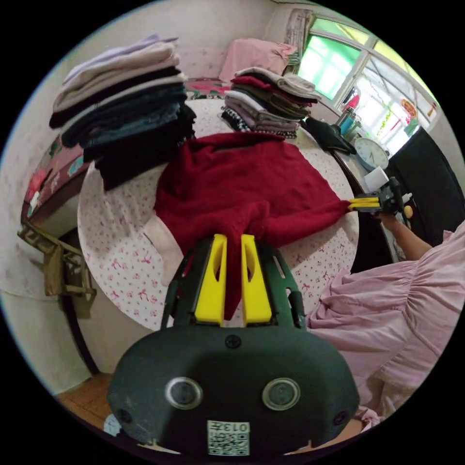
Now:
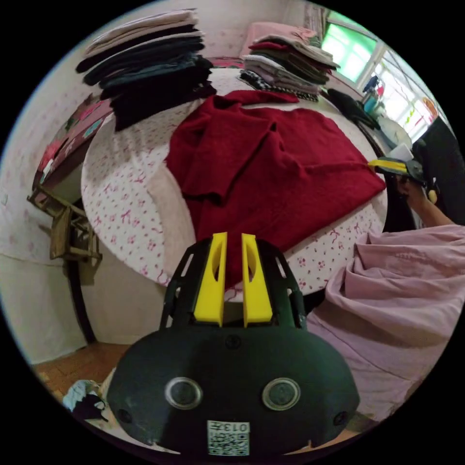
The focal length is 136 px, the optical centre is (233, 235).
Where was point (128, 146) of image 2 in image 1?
[123, 217]
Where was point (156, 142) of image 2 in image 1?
[152, 216]
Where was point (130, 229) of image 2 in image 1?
[150, 305]
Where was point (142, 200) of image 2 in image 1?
[154, 280]
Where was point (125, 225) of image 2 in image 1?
[144, 301]
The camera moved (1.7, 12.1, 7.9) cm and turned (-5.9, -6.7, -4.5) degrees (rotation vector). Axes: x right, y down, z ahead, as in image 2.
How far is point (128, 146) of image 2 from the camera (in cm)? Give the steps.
Same point in image 1: (123, 217)
Lens distortion: too large to triangulate
Depth: about 23.8 cm
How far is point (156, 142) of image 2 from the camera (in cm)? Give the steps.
Same point in image 1: (152, 216)
Lens distortion: too large to triangulate
Depth: about 24.3 cm
